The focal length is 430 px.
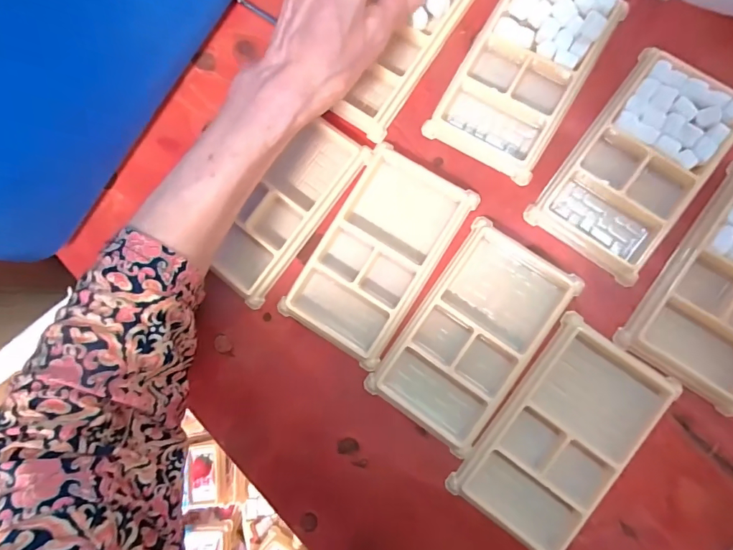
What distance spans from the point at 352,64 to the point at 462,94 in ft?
0.295

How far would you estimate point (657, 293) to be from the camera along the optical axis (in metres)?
0.263

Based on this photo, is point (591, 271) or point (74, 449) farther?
point (591, 271)

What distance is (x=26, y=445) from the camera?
0.643 ft

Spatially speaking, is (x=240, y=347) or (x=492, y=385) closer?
(x=492, y=385)

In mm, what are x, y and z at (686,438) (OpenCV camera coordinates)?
(198, 101, 261)

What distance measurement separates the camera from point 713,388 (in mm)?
249

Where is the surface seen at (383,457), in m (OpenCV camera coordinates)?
(0.011, 0.122, 0.289)

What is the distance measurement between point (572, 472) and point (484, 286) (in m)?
0.132

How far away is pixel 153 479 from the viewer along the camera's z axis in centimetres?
23.6

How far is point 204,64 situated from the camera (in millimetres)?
340

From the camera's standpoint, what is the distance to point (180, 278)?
23.3cm

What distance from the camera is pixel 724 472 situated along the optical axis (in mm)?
254

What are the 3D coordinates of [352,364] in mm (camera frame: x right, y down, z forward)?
(-9, 61, 297)

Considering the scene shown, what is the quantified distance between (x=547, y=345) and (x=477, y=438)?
0.076 meters

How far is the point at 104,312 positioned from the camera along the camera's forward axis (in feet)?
0.709

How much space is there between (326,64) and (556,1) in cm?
17.1

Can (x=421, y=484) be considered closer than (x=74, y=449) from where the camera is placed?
No

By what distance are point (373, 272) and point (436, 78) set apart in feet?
0.475

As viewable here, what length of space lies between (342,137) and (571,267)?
0.179 meters

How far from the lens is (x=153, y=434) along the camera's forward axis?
0.848 ft
